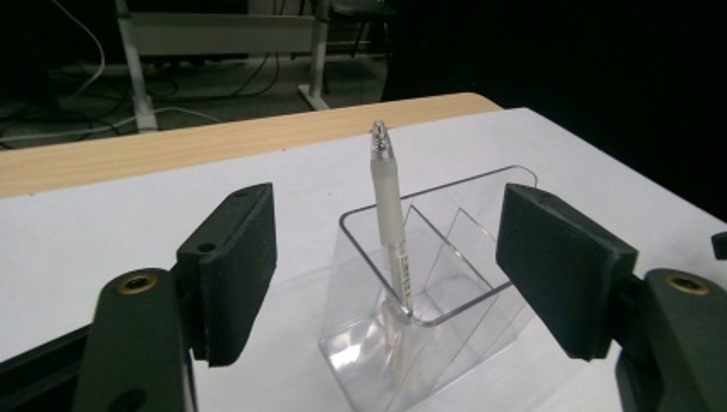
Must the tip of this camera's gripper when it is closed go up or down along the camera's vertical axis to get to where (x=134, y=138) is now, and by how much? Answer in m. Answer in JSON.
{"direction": "up", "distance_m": 0.071}

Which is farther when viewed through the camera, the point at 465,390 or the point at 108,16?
the point at 108,16

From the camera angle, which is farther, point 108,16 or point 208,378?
point 108,16

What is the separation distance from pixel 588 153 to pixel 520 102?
0.728m

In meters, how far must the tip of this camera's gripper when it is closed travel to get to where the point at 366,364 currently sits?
0.092

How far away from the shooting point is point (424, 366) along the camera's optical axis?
0.152 m

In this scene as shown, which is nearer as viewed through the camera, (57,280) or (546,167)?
(57,280)

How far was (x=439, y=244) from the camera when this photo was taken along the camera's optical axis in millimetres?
176

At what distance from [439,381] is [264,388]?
9.4cm

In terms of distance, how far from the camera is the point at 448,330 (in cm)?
13.4

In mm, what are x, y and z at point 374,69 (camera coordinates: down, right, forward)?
(-811, 64, 2207)

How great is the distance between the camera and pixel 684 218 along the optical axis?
408 millimetres

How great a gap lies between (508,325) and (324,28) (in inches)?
63.83

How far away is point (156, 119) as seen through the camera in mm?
1473

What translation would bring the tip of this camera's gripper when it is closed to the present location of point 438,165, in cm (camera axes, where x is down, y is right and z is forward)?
(-4.5, 6.9, 28.2)

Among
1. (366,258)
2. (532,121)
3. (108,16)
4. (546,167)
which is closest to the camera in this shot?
(366,258)

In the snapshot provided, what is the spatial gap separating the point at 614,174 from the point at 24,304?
566mm

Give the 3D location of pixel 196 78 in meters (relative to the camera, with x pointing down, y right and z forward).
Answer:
(-0.614, -0.802, 1.774)

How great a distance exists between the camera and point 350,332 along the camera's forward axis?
6.95 inches

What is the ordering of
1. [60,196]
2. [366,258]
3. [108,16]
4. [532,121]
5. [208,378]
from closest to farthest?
[366,258], [208,378], [60,196], [532,121], [108,16]

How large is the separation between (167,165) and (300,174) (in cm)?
12.9

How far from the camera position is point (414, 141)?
0.423 metres

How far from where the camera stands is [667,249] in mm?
358

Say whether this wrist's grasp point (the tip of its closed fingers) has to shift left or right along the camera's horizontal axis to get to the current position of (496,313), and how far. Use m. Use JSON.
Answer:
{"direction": "right", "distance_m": 0.048}

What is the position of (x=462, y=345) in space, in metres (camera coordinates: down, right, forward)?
(0.062, 0.044, 0.166)

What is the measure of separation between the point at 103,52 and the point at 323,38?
100.0 cm

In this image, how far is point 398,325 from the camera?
13.5cm
